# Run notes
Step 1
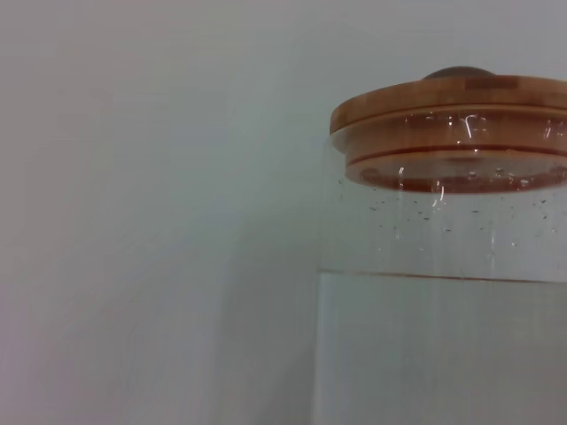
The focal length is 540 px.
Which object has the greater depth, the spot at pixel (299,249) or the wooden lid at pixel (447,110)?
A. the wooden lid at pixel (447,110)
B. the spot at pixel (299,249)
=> B
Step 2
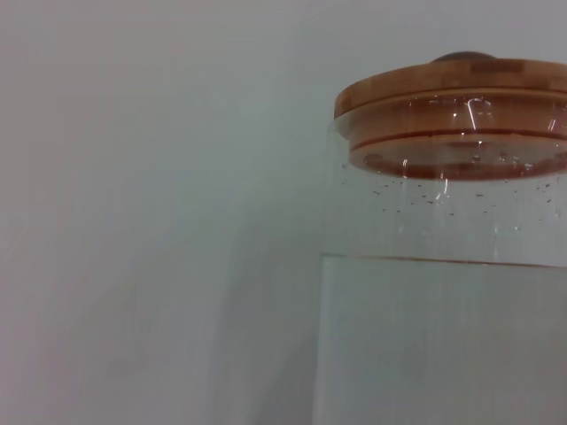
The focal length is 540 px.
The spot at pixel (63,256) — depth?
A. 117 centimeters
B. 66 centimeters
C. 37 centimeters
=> C
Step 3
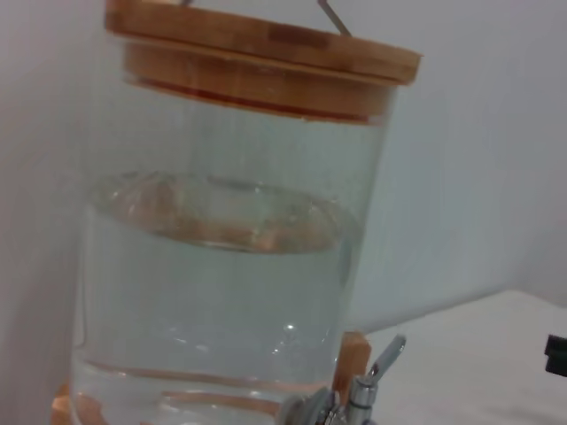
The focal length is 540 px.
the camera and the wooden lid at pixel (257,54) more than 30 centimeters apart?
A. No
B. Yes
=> A
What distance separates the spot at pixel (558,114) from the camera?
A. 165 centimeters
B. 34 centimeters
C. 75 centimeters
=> C
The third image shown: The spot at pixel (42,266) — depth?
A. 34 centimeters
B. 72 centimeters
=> A
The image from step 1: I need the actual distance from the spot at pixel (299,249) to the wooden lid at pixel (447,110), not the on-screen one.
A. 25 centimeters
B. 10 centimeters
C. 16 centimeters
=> C
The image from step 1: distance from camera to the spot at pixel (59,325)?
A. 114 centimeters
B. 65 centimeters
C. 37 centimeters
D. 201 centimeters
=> C
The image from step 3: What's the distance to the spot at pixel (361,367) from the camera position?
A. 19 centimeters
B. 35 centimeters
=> B
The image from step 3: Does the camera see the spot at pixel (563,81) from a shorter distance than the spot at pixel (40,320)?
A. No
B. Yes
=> A
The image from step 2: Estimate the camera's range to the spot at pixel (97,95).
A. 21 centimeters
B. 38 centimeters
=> B
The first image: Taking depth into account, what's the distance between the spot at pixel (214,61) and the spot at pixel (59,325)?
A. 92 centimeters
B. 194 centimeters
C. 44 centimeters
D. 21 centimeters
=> D
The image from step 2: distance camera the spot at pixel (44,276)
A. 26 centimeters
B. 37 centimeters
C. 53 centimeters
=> B
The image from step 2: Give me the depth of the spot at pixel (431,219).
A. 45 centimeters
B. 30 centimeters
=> B
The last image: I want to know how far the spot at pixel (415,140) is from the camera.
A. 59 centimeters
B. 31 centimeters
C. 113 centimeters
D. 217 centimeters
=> A
